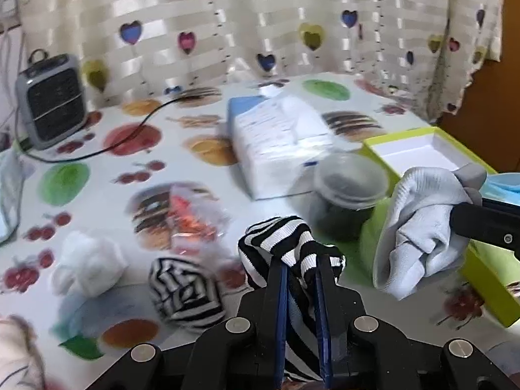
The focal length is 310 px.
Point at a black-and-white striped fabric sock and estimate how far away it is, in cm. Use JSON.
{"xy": [185, 295], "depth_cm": 20.2}
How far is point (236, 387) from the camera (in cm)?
6.3
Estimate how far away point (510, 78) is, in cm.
83.8
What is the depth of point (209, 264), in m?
0.26
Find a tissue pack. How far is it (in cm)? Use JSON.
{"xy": [279, 140], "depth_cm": 29.9}
